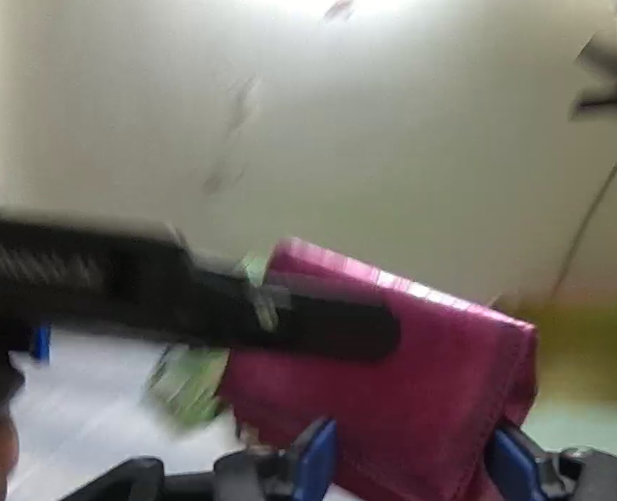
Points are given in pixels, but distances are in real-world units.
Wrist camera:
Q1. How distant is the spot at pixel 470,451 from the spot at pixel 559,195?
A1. 387 mm.

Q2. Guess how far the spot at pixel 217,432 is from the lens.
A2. 484 mm.

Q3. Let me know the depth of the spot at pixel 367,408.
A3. 128 mm.

